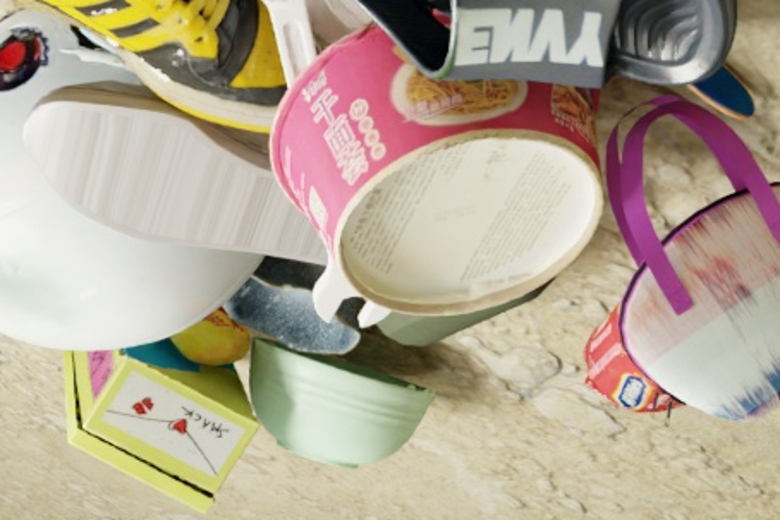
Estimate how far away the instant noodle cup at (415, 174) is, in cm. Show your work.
Endpoints: (273, 174), (602, 176)
Physical span ~ 16.7 cm
Span in pixels = sqrt((602 - 273)**2 + (176 - 174)**2) = 329 px
Focal length ~ 1580 px
Distance = focal length * physical span / span in pixels = 1580 * 16.7 / 329 = 80.2 cm
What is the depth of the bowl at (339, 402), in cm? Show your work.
Endpoints: (248, 360), (423, 418)
Physical span ~ 14.3 cm
Span in pixels = sqrt((423 - 248)**2 + (418 - 360)**2) = 184 px
Distance = focal length * physical span / span in pixels = 1580 * 14.3 / 184 = 122.8 cm
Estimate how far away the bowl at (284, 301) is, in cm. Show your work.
Endpoints: (234, 293), (359, 342)
Physical span ~ 9.7 cm
Span in pixels = sqrt((359 - 234)**2 + (342 - 293)**2) = 134 px
Distance = focal length * physical span / span in pixels = 1580 * 9.7 / 134 = 114.4 cm
